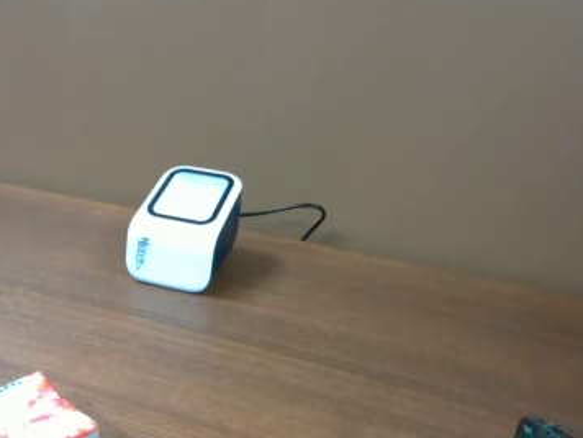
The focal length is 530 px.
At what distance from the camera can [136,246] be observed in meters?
0.503

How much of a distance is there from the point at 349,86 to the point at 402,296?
0.759ft

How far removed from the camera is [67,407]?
304 millimetres

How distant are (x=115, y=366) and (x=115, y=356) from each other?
12 millimetres

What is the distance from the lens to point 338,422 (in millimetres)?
368

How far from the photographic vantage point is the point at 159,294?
498 millimetres

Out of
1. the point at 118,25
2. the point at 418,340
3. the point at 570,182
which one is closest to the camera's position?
the point at 418,340

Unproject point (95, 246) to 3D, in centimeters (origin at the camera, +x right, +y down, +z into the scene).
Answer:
(-21.8, 3.1, 57.6)

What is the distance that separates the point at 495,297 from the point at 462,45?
0.851 feet

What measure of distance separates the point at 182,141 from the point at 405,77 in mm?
272

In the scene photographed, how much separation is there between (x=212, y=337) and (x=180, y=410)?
9.3 cm

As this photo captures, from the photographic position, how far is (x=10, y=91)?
68.9 centimetres

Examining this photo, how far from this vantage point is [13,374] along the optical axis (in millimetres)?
369

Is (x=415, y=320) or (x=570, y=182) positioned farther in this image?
(x=570, y=182)

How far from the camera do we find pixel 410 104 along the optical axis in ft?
1.905

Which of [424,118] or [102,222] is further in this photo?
[102,222]

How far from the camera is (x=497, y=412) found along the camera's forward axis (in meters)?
0.397

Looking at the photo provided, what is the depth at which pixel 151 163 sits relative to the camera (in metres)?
0.677

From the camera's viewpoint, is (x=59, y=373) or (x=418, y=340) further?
(x=418, y=340)

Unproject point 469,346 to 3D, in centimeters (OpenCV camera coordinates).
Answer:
(15.6, 11.3, 47.5)

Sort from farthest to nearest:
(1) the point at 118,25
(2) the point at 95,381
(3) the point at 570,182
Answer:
(1) the point at 118,25 → (3) the point at 570,182 → (2) the point at 95,381

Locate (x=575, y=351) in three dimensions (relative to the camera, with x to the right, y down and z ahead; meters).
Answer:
(0.254, 0.119, 0.487)

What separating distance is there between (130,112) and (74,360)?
14.25 inches
